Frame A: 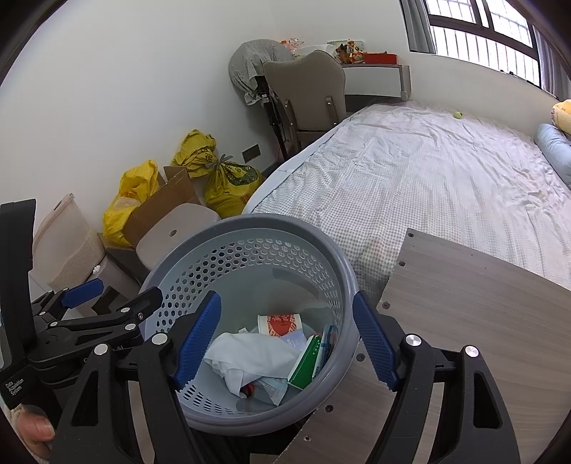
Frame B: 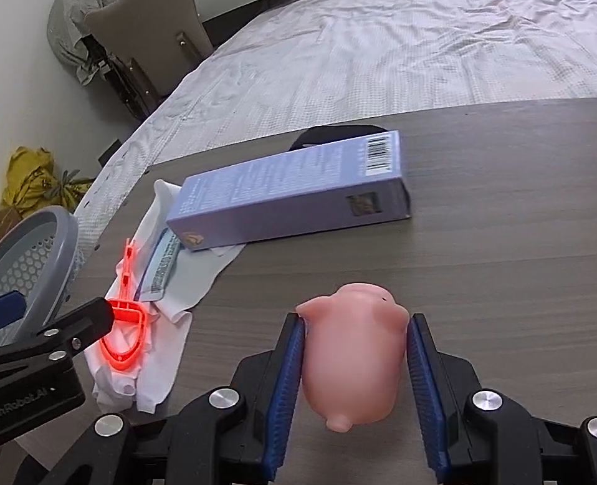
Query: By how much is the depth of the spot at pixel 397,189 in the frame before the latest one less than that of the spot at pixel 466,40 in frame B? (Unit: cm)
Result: 10.0 cm
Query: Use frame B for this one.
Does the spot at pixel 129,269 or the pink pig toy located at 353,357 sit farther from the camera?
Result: the spot at pixel 129,269
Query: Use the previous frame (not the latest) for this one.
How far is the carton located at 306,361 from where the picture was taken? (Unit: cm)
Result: 26.4 cm
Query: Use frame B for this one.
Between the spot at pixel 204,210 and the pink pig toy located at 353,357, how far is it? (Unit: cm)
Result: 15.5 cm
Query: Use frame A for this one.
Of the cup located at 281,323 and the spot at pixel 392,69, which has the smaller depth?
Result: the cup located at 281,323
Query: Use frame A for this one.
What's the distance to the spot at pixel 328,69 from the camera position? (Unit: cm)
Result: 77.6 cm
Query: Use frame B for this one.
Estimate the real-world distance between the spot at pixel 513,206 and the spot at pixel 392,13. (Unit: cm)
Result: 81.2 cm
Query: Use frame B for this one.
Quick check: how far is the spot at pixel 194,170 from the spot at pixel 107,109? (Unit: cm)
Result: 160.3 cm
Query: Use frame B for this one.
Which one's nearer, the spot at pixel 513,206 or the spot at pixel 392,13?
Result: the spot at pixel 513,206
